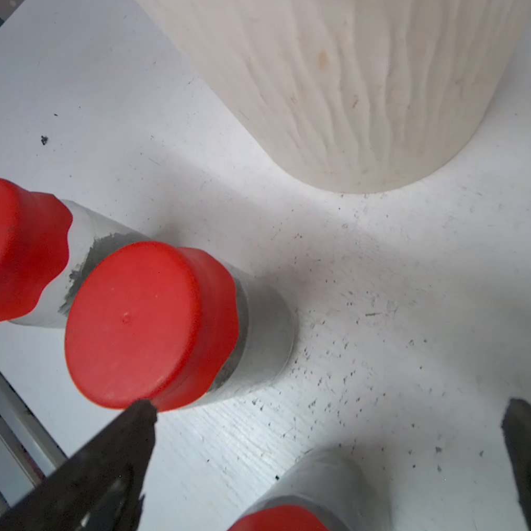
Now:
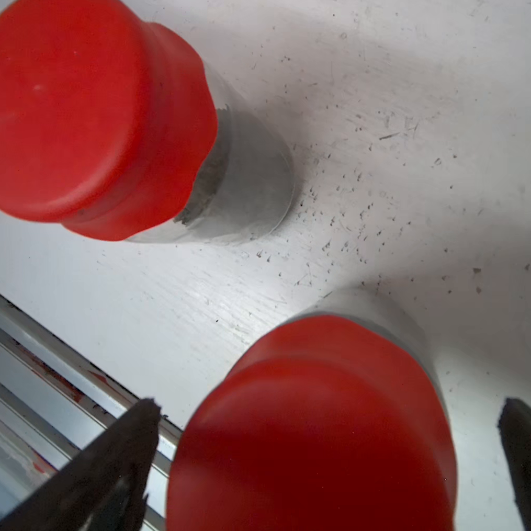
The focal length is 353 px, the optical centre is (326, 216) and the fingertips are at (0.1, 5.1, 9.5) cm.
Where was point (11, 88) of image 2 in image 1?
[108, 309]
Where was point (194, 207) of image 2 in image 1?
[212, 390]
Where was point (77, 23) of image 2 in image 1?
[158, 275]
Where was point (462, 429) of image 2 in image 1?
out of view
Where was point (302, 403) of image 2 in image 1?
out of view
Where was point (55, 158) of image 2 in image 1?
[128, 366]
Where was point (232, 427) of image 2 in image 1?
out of view
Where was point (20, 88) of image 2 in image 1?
[115, 311]
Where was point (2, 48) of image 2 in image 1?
[107, 280]
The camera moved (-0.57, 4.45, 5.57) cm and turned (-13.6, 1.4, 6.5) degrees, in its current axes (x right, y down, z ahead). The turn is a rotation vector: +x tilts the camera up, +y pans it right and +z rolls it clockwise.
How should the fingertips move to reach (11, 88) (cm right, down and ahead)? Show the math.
In image 1: (108, 309)
Lens distortion: small, but non-square pixels can throw off triangulation
Depth by eye ≈ 9.8 cm
Right of the camera ≈ -8.8 cm
Down from the camera ≈ -3.3 cm
Offset = (right, down, depth) - fingertips = (-8.8, -3.3, 9.8) - (0.1, 5.1, 9.5) = (-8.9, -8.4, 0.3) cm
Would the fingertips close on that exact spot? no
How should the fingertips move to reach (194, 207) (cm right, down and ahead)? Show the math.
In image 1: (212, 390)
Lens distortion: small, but non-square pixels can throw off triangulation
Depth by eye ≈ 12.3 cm
Right of the camera = (x - centre x) * depth / focal length = (194 - 326) * 12.3 / 353 = -4.6 cm
Down from the camera = (y - centre y) * depth / focal length = (207 - 216) * 12.3 / 353 = -0.3 cm
Offset = (right, down, depth) - fingertips = (-4.6, -0.3, 12.3) - (0.1, 5.1, 9.5) = (-4.7, -5.4, 2.8) cm
Would the fingertips close on that exact spot? no
